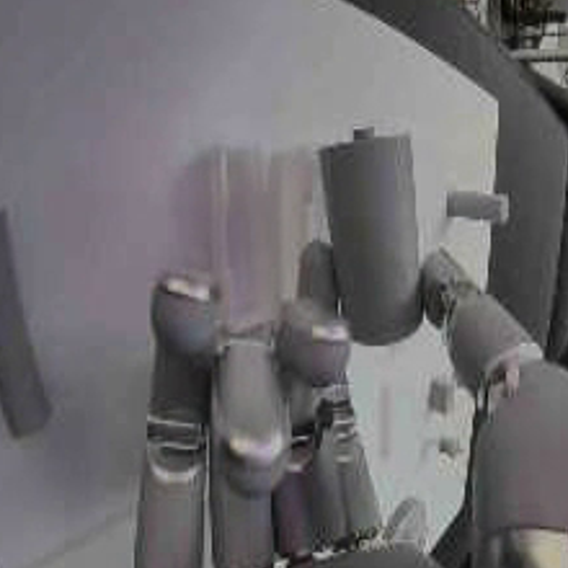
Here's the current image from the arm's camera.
Measured in 3D, the distance from the surface at (x=313, y=55) to the surface at (x=145, y=215) is 9.1 cm.
The distance between the lens and the surface at (x=145, y=215) is 12.0 cm.
From the surface at (x=383, y=391) to the surface at (x=300, y=127) it is 13.9 cm.
The depth of the surface at (x=313, y=55) is 14.9 cm.
The distance between the lens and the surface at (x=300, y=127) is 15.1 cm.
The range from the camera to the surface at (x=143, y=171) is 11.7 cm.
Measured point to point, the surface at (x=143, y=171) and the surface at (x=207, y=153) are 2.4 cm apart.
The depth of the surface at (x=383, y=391) is 21.2 cm.
